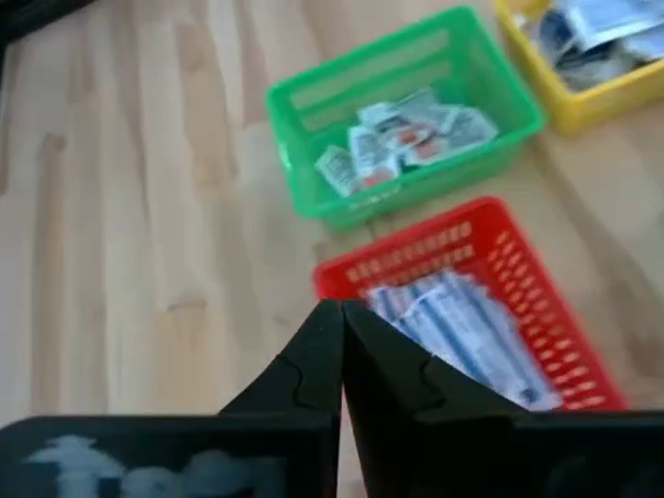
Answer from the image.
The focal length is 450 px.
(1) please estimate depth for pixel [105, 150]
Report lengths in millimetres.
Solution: 429mm from the camera.
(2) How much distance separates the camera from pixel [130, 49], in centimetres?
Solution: That's 48.3cm.
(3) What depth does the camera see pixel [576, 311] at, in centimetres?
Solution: I'd say 27.2cm.
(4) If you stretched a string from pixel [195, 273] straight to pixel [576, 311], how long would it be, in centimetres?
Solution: About 26.2cm.
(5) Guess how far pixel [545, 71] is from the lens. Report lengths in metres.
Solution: About 0.276m.
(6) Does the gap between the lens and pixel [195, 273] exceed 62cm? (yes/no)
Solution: No
